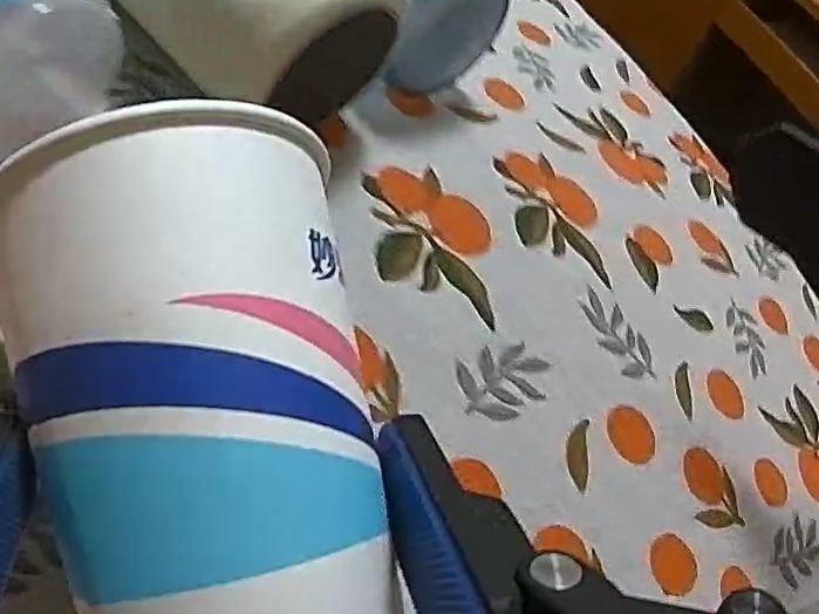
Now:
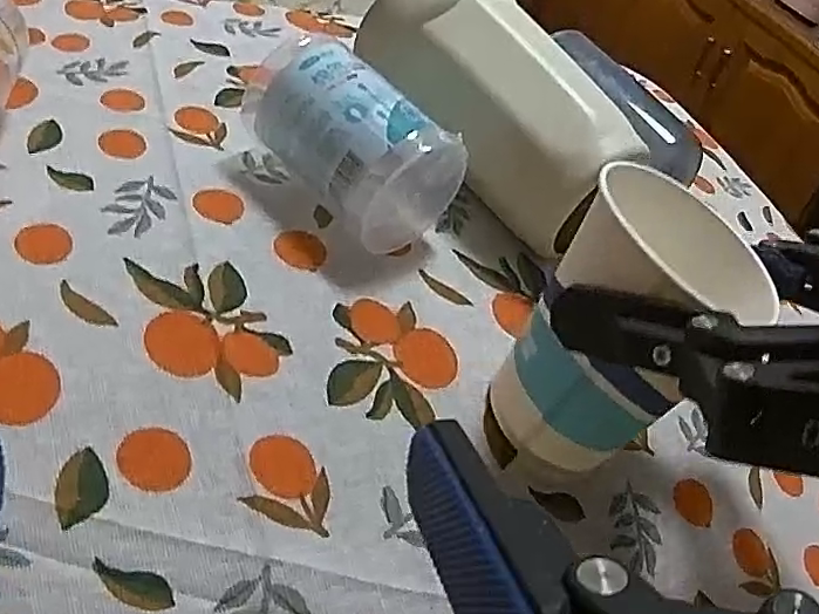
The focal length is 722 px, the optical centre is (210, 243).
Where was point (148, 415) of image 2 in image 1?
out of view
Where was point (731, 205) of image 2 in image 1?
[572, 58]
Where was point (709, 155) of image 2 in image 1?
out of view
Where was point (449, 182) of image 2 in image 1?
[88, 52]
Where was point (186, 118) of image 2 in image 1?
out of view
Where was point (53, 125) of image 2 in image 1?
out of view
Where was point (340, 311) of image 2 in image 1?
out of view
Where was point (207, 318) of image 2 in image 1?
out of view
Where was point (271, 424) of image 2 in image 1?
out of view
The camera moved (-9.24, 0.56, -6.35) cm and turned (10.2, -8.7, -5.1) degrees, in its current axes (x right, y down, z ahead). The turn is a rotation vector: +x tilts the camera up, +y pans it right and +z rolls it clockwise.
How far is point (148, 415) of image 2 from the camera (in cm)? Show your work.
Match in image 1: out of view, so can't triangulate
Depth by eye ≈ 20.6 cm
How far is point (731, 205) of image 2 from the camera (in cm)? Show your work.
Match in image 1: (572, 58)
Lens distortion: too large to triangulate
Depth by eye ≈ 37.9 cm
